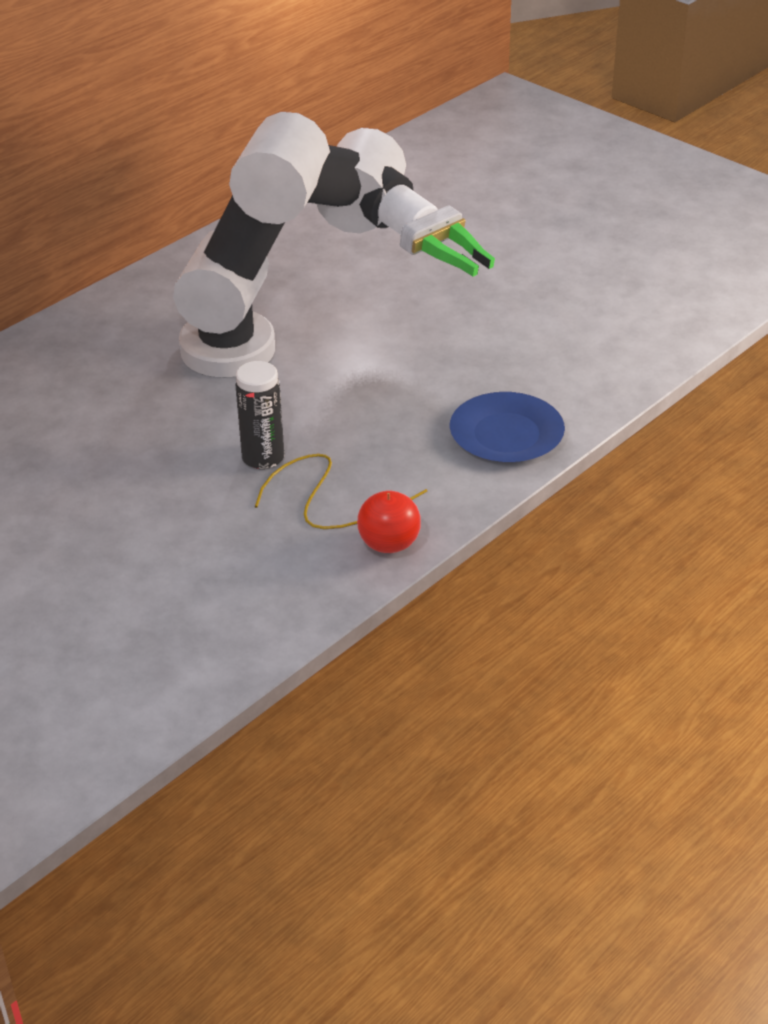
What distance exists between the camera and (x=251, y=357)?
2443 millimetres

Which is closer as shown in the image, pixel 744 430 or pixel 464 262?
pixel 464 262

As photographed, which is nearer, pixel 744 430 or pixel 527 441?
pixel 527 441

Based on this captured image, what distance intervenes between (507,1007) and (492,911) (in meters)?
0.164

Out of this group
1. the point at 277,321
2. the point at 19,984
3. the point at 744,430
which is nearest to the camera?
the point at 19,984

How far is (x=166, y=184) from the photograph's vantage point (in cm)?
267.8

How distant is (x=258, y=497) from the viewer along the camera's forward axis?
223.7 cm

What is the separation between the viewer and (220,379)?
2.453 metres

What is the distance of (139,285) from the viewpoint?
2.652 meters

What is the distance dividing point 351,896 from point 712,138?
8.334 feet

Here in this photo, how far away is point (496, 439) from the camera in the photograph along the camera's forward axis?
2.328 metres

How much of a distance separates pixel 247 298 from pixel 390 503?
0.450m

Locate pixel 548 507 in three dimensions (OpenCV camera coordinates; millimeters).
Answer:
(317, -9, 3158)

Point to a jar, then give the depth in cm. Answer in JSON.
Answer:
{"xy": [259, 415], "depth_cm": 222.1}

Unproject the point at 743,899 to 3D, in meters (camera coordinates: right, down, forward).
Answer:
(0.540, 0.583, 2.464)

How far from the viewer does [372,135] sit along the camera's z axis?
2.420m

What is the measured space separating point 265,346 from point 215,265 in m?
0.163

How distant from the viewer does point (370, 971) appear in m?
2.378
